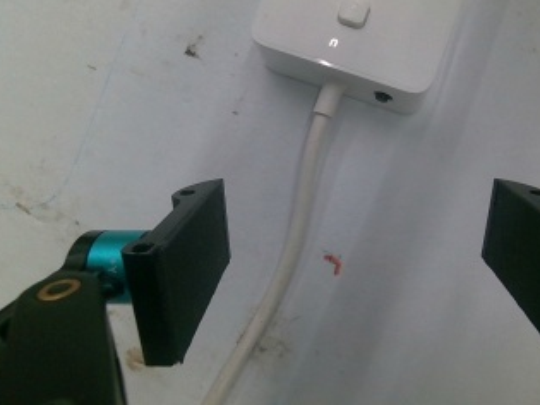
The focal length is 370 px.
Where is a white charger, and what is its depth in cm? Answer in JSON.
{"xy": [362, 40], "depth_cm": 16.3}
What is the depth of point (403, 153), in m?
0.187
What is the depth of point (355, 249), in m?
0.185
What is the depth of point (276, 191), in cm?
19.1
